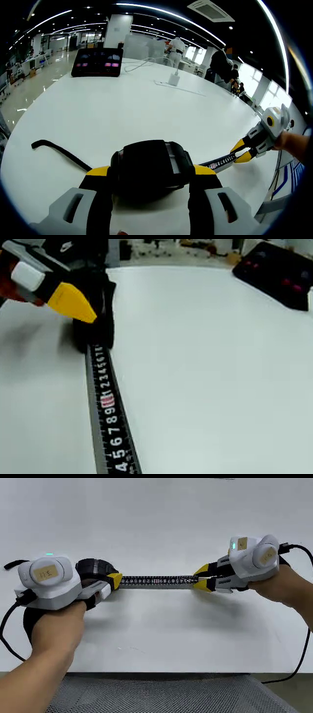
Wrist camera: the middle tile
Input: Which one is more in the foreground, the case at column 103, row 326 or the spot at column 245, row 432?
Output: the spot at column 245, row 432
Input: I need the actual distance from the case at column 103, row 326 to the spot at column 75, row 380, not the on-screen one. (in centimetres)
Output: 6.6 cm
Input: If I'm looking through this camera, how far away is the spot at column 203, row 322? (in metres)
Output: 0.336 m
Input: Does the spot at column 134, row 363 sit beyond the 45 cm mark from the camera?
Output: no
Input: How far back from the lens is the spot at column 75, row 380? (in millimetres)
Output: 221 mm
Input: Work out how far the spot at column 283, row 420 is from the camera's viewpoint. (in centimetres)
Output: 19.0 cm
